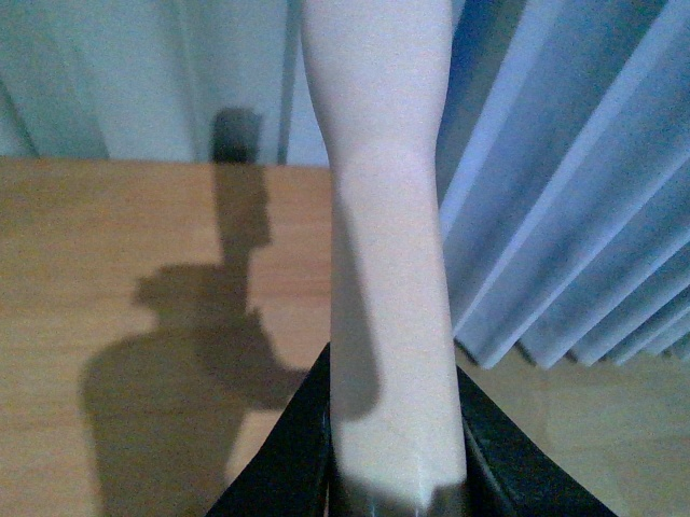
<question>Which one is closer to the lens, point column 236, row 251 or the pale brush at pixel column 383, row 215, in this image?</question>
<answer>the pale brush at pixel column 383, row 215</answer>
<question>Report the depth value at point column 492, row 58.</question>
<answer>~38.9 centimetres</answer>
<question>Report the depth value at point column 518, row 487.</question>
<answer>~6.0 centimetres</answer>
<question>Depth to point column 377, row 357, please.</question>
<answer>~7.3 centimetres</answer>
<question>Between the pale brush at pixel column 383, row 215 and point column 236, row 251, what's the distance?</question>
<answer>~35.6 centimetres</answer>
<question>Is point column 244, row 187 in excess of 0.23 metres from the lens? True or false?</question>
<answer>true</answer>
